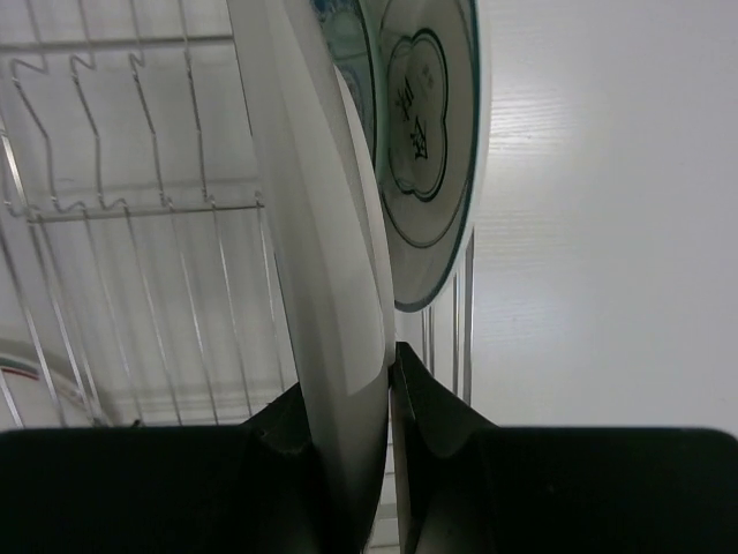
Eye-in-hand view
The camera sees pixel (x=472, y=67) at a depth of 13.8cm.
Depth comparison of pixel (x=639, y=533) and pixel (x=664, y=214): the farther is pixel (x=664, y=214).
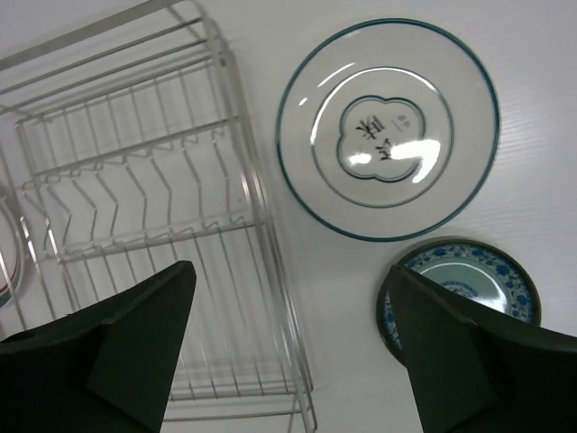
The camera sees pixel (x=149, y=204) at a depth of 41.2cm.
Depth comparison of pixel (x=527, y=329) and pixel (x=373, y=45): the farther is pixel (x=373, y=45).
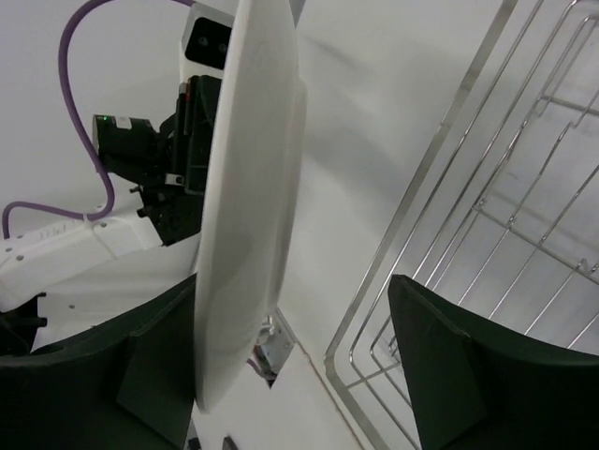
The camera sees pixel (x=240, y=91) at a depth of 9.2cm.
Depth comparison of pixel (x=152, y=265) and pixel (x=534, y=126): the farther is pixel (x=152, y=265).
